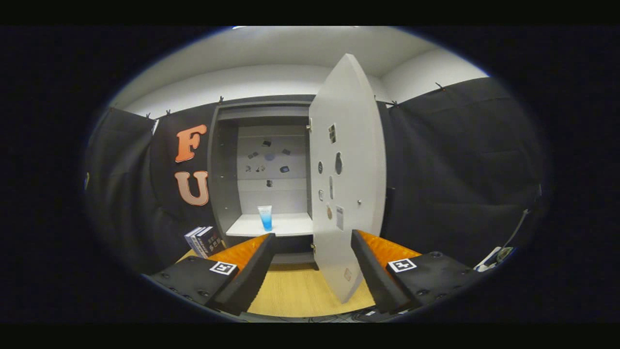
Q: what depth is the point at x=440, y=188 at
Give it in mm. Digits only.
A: 860
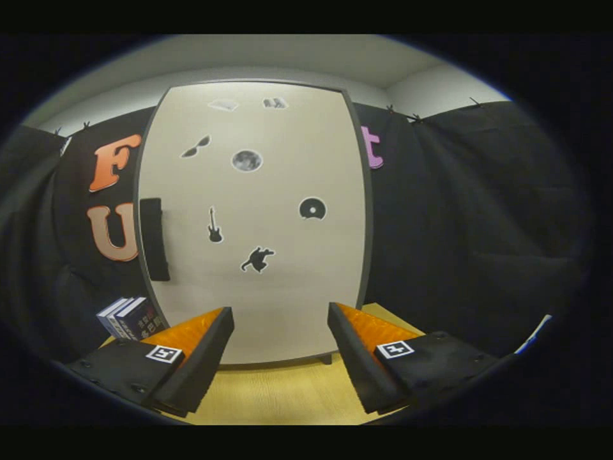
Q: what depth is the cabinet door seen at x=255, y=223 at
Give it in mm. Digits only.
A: 261
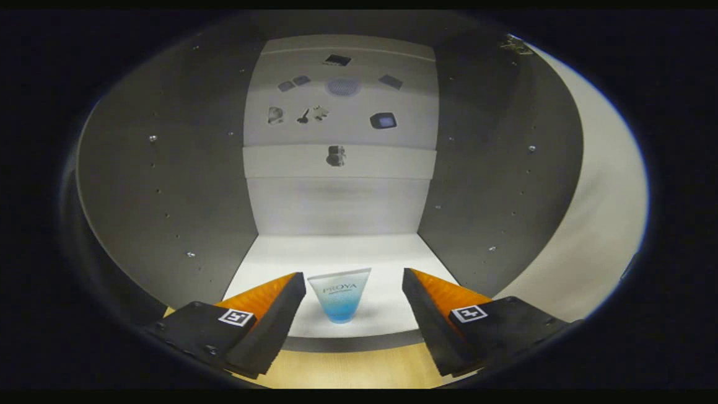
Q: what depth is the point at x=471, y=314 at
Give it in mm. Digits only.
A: 71
